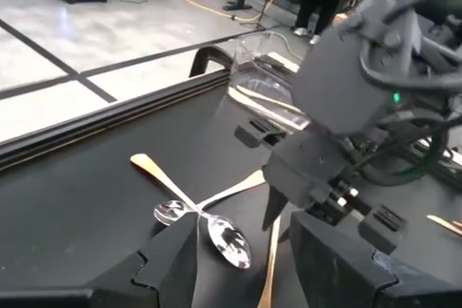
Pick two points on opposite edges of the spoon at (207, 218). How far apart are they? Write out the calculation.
Actual size ≈ 19.1 cm
Endpoints: (144, 154), (250, 262)
Size in pixels = sqrt((250 - 144)^2 + (262 - 154)^2) = 151 px
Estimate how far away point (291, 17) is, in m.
4.473
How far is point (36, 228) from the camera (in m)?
0.297
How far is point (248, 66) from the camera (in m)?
0.701
